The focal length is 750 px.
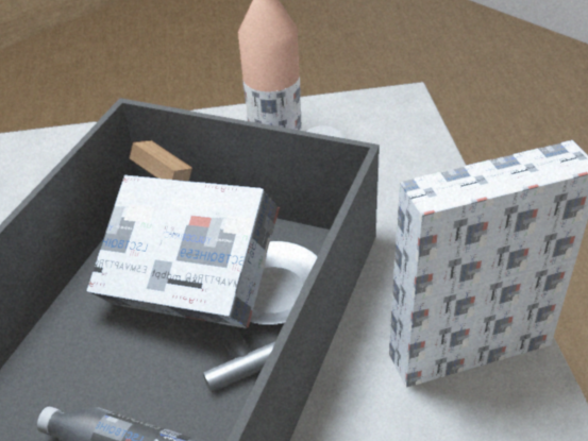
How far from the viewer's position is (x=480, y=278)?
2.709 ft

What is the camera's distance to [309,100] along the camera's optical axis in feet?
4.602

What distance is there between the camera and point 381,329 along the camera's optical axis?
3.254 feet

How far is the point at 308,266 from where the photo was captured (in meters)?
1.061

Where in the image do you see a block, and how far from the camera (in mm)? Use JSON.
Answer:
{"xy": [160, 162], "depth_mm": 1041}

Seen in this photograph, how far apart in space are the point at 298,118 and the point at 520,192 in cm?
52.1

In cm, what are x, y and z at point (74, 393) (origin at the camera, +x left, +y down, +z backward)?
(27.3, 21.6, -93.5)

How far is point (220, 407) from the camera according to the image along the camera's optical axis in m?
0.910

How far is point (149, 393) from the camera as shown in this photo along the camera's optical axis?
36.61 inches

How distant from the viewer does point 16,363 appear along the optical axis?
38.32 inches

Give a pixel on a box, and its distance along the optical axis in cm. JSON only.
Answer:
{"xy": [186, 249], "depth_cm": 96.2}

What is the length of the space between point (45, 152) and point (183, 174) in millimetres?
399

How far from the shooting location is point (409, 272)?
80.7 centimetres

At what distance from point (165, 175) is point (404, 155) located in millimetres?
430

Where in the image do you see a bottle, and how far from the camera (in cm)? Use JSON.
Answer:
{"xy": [270, 60], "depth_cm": 110.9}

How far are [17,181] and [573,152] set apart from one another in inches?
35.10

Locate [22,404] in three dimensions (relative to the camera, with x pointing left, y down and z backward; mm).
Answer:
(335, 227, -926)
